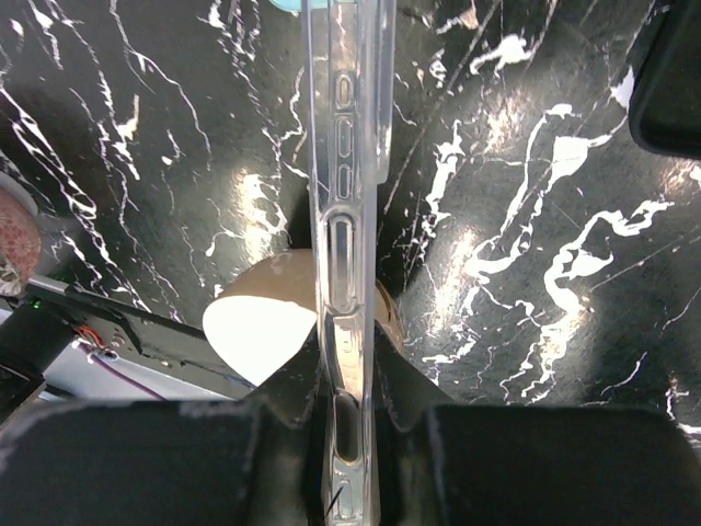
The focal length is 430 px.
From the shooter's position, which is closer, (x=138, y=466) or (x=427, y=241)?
(x=138, y=466)

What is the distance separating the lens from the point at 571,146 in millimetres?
168

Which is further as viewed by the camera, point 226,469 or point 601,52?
point 601,52

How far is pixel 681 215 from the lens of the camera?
0.567ft

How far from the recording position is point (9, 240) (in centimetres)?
28.9

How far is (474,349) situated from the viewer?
28.5 cm

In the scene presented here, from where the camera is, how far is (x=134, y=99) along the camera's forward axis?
223mm

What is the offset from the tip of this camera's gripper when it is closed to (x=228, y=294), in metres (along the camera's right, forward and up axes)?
(-0.061, 0.064, 0.006)

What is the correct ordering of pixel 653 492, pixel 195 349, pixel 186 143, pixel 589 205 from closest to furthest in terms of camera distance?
pixel 653 492
pixel 589 205
pixel 186 143
pixel 195 349

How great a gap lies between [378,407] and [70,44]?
24.0 cm

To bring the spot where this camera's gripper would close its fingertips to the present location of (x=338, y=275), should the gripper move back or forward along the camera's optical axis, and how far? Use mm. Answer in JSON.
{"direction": "back", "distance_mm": 73}

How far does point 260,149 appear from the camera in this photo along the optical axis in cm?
22.0

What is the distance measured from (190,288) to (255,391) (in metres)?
0.290

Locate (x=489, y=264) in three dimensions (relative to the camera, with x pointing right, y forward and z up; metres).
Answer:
(0.071, 0.227, 0.002)

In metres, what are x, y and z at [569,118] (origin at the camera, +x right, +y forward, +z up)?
(0.081, 0.160, 0.056)

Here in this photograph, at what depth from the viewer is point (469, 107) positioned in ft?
0.557

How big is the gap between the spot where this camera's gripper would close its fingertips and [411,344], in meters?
0.165

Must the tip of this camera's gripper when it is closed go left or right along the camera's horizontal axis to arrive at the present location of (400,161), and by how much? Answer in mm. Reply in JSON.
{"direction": "right", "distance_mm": 23}

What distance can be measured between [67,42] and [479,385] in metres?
0.324

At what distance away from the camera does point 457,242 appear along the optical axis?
0.223 m

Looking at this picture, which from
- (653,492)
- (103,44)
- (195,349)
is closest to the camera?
(653,492)

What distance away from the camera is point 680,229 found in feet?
0.582

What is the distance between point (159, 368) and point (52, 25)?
393 mm

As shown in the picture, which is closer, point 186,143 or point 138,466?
point 138,466

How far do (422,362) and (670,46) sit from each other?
0.775ft

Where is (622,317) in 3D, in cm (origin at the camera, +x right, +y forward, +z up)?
(14.1, 22.3, -2.6)

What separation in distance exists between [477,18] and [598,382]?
229 millimetres
